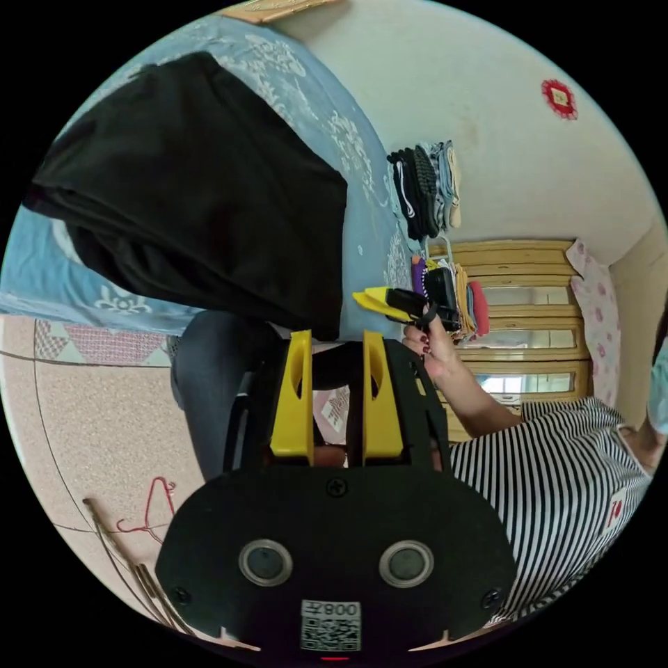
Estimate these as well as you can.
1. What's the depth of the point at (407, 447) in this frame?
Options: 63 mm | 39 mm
63 mm
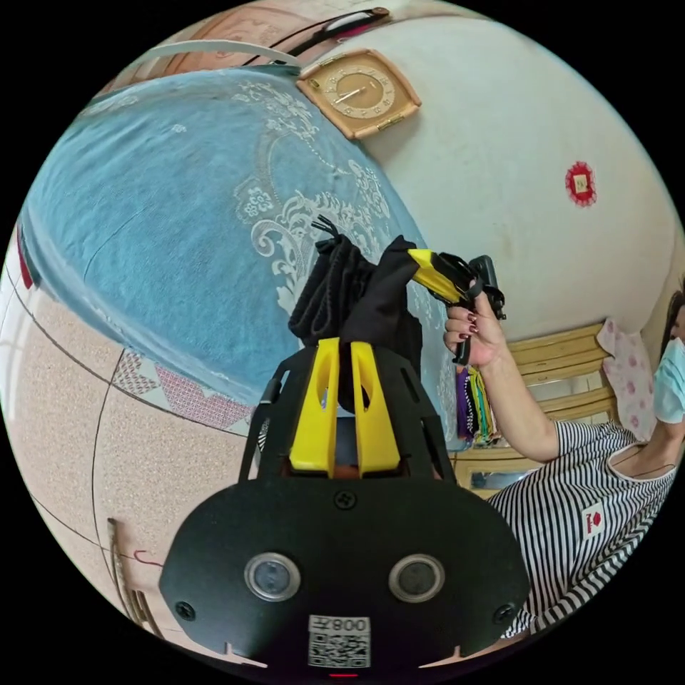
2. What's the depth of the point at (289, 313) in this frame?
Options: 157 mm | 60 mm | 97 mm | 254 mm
254 mm
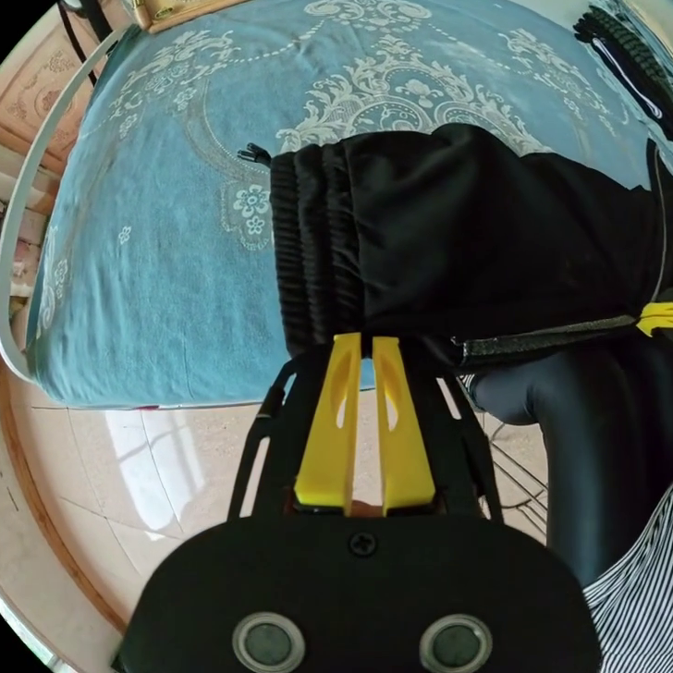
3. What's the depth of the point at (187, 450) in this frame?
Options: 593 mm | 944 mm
944 mm
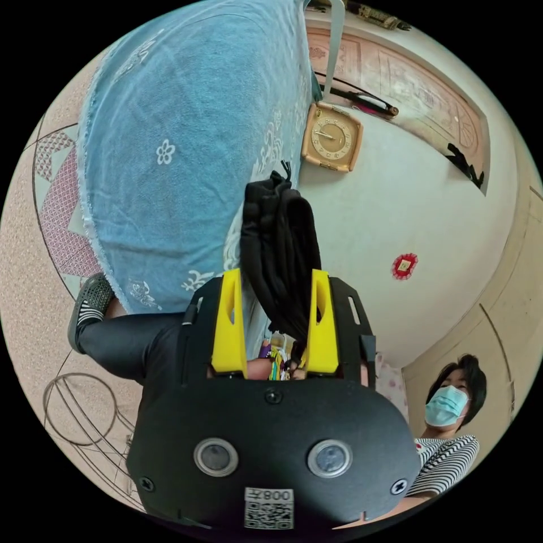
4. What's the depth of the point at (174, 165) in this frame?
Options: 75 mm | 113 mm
113 mm
